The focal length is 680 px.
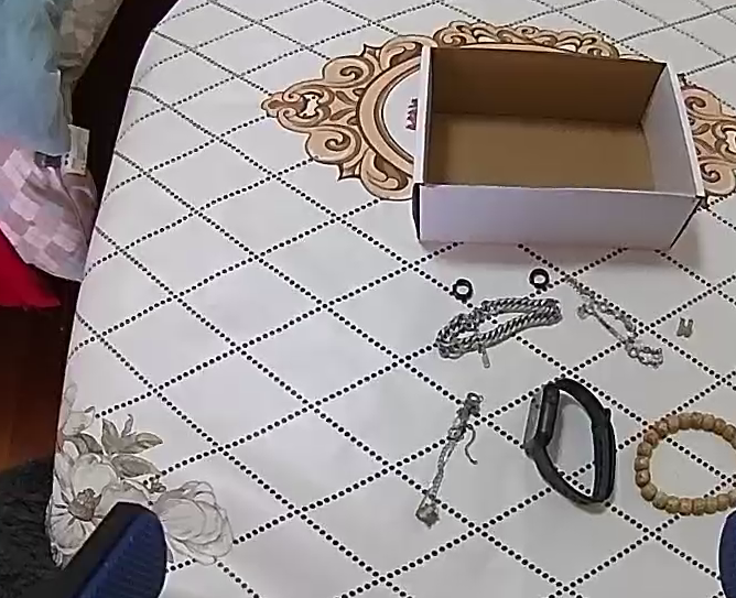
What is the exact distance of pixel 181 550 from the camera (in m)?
0.387

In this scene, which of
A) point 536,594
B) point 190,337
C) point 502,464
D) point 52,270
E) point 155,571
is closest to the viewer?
point 155,571

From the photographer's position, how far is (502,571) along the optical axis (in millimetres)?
368

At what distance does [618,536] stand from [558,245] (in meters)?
0.202

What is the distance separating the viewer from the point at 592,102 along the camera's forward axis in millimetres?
480

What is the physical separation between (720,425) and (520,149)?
0.811 ft

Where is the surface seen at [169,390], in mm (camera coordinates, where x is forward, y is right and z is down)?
(434, -133, 60)

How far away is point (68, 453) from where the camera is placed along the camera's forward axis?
41.6 cm

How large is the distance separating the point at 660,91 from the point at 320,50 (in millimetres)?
284

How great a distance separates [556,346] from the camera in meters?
0.426

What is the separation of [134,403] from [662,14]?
56.1 cm

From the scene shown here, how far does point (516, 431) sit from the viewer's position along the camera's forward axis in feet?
1.328

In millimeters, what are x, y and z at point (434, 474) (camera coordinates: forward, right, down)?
(398, 39, 106)

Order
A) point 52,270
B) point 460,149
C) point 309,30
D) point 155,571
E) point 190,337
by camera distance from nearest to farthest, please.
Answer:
point 155,571 < point 190,337 < point 460,149 < point 309,30 < point 52,270

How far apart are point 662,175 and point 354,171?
226mm

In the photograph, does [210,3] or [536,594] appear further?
[210,3]

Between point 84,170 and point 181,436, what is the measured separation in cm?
33.6

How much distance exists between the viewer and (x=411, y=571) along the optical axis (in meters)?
0.372

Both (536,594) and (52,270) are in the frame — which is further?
(52,270)

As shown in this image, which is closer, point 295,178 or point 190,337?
point 190,337

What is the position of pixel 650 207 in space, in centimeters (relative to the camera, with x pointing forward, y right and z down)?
(40.1, 17.9, -5.9)

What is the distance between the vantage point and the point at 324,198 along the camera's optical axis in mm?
488

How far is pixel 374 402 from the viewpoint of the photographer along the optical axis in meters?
0.420
